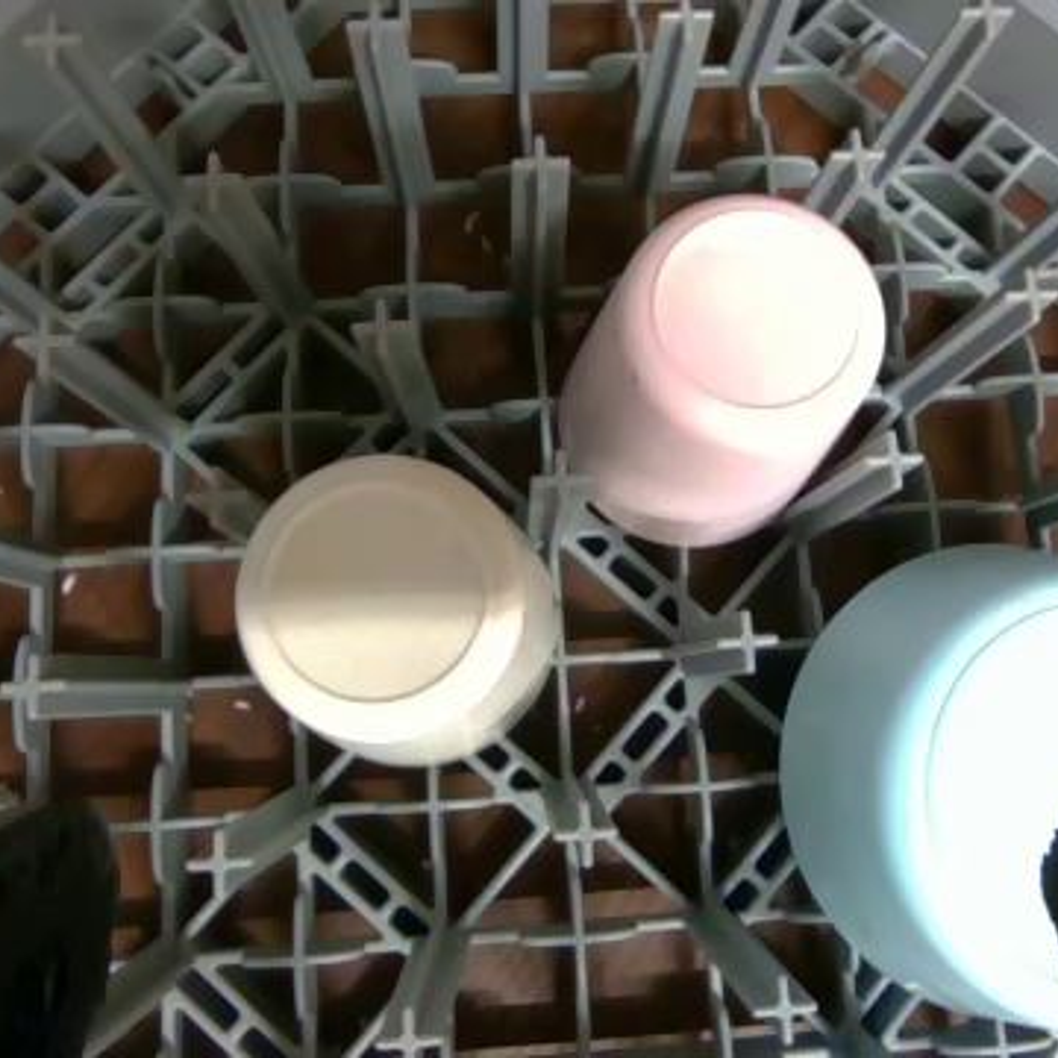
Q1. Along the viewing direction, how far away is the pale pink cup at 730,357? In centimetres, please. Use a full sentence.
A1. Relative to the camera, the pale pink cup at 730,357 sits at a depth of 20.1cm.

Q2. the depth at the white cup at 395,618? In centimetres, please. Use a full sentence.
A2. The white cup at 395,618 lies at roughly 18.7cm from the camera.

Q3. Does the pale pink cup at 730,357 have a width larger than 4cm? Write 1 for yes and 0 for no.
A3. 1

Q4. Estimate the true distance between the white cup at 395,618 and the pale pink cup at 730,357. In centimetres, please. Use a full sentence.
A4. As the crow flies, the white cup at 395,618 to the pale pink cup at 730,357 is 8.8cm.

